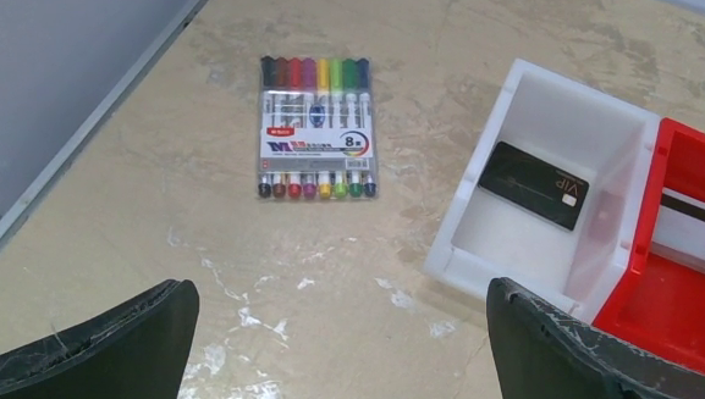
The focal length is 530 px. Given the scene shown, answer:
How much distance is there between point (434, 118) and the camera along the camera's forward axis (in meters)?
0.478

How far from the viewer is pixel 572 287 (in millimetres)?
388

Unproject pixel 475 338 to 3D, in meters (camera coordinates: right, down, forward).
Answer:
(0.091, 0.103, 0.384)

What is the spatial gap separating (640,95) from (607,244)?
0.228 m

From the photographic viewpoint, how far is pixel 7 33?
39.6 centimetres

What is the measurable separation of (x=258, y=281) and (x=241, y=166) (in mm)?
102

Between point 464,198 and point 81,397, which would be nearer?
point 81,397

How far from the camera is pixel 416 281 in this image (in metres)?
0.403

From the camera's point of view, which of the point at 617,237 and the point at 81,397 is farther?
the point at 617,237

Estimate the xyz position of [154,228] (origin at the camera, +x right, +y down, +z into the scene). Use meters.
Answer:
(-0.153, 0.023, 0.410)

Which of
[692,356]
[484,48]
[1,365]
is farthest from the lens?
[484,48]

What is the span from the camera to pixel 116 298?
1.256 feet

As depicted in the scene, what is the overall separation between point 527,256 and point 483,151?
0.105 meters

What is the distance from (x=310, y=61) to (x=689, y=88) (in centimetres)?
38.0

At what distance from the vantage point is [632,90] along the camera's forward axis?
0.511 m

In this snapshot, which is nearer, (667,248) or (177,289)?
(177,289)

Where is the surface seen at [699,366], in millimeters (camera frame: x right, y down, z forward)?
(231, 111, 339)

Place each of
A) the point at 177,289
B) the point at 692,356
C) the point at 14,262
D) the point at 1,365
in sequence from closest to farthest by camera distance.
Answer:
the point at 1,365
the point at 177,289
the point at 692,356
the point at 14,262

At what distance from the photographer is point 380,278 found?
40.2 centimetres

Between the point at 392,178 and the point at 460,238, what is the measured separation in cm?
7.6

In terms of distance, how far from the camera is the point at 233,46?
504 mm

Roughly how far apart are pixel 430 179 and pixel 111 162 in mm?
265

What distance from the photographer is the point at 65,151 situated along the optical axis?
0.455 metres
